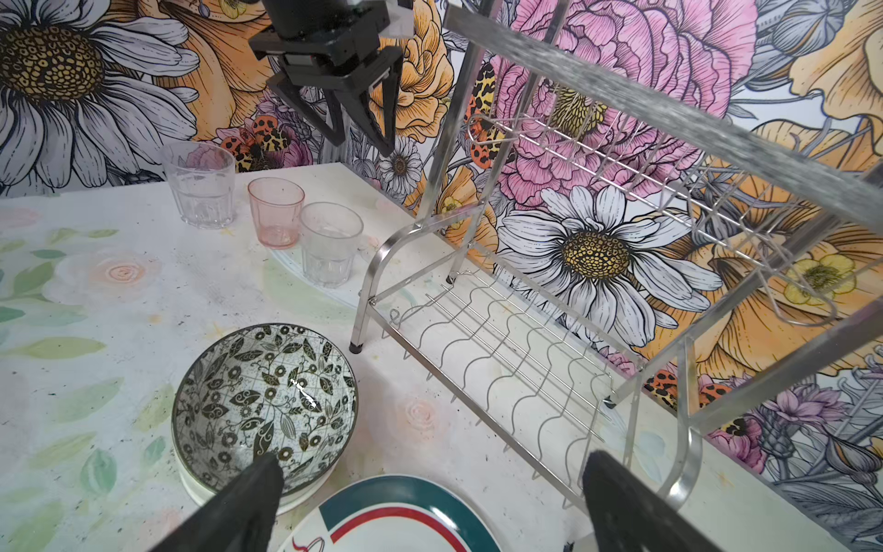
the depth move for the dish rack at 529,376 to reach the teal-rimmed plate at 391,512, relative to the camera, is closer
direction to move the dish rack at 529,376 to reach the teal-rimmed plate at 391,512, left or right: left
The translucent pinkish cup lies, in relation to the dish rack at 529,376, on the left side of it in the image.
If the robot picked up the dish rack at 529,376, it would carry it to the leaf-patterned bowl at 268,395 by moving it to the left in the frame.
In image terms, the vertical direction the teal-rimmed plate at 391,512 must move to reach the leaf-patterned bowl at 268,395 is up.
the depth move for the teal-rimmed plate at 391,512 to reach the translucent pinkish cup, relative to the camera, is farther
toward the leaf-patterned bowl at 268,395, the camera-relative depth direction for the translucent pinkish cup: closer
